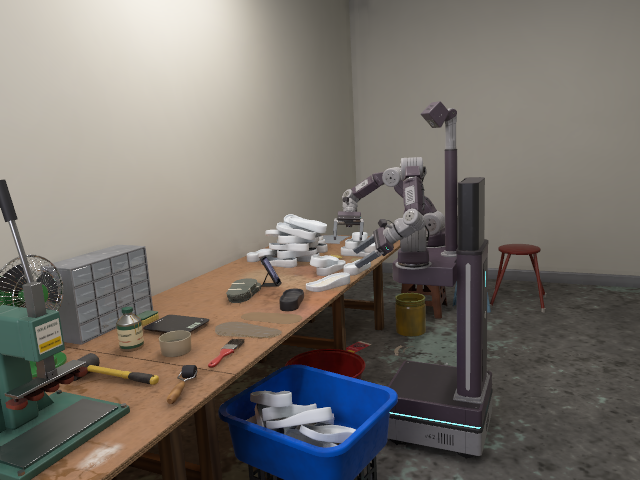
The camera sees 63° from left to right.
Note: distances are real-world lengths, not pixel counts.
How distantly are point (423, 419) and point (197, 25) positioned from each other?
2323mm

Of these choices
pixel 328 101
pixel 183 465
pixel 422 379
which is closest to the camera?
pixel 183 465

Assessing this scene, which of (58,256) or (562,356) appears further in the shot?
(562,356)

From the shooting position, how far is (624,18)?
404.9 cm

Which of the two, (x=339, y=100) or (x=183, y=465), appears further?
(x=339, y=100)

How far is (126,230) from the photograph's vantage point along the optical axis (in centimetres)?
244.6

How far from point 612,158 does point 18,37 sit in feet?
13.77

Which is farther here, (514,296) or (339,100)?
(339,100)

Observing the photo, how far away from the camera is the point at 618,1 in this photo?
404.3 centimetres

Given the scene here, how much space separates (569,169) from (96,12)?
3.76 m

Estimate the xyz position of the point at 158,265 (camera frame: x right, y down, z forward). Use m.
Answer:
(-0.814, 0.128, 2.651)

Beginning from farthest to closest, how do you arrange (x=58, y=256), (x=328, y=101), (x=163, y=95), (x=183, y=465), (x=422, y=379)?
1. (x=328, y=101)
2. (x=163, y=95)
3. (x=422, y=379)
4. (x=58, y=256)
5. (x=183, y=465)

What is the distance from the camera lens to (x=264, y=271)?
9.667 ft

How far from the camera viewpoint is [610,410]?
2.57 m

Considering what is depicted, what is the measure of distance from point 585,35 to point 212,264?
11.278 ft

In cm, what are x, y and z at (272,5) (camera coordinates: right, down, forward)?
(-32.5, -160.5, 360.2)

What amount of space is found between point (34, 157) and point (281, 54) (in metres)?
2.16

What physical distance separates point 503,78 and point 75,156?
360.5cm

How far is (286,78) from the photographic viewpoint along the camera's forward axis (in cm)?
382.0

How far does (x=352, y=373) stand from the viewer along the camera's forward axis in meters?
2.79

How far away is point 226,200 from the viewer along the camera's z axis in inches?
125.10

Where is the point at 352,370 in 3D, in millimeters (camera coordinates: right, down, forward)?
(172, 691, 2784)

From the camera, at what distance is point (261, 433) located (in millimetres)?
1831
